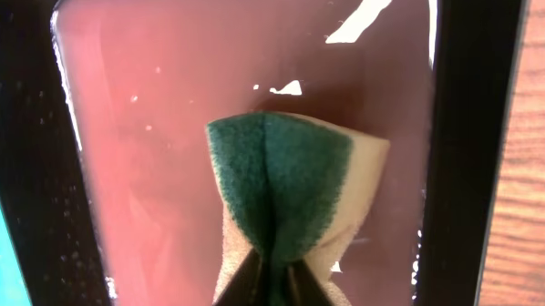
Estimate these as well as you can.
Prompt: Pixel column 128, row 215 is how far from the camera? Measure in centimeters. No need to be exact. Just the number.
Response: 16

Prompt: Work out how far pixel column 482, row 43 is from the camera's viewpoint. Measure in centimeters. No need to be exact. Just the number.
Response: 9

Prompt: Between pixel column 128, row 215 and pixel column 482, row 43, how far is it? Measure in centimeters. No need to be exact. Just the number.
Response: 17

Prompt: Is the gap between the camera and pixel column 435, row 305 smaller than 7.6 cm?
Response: No

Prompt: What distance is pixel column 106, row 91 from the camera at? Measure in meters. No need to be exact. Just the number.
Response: 0.14

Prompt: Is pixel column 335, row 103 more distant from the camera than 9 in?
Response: No

